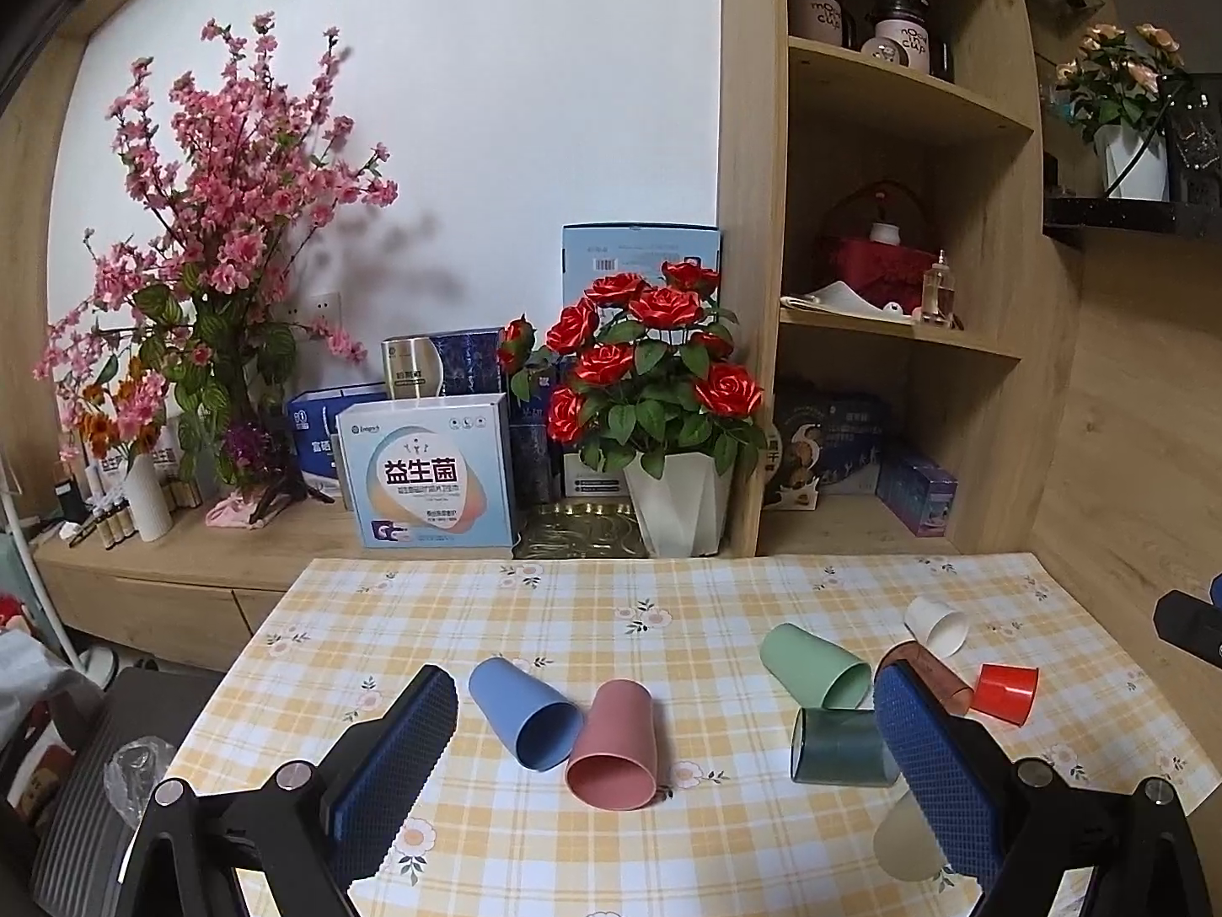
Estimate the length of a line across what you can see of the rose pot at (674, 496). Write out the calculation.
True size ≈ 13.4 cm
Edge pixels: (636, 512), (728, 500)
Apparent size = √((728 − 636)² + (512 − 500)²) = 93 px
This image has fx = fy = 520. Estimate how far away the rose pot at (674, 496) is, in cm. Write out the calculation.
Depth = focal length × true size ÷ apparent size = 520 × 13.4 ÷ 93 = 74.9 cm
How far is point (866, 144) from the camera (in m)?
0.738
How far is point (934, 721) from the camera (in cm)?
8.2
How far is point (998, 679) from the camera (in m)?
0.438
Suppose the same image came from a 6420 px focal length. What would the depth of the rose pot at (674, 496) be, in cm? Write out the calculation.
Depth = focal length × true size ÷ apparent size = 6420 × 13.4 ÷ 93 = 925.0 cm
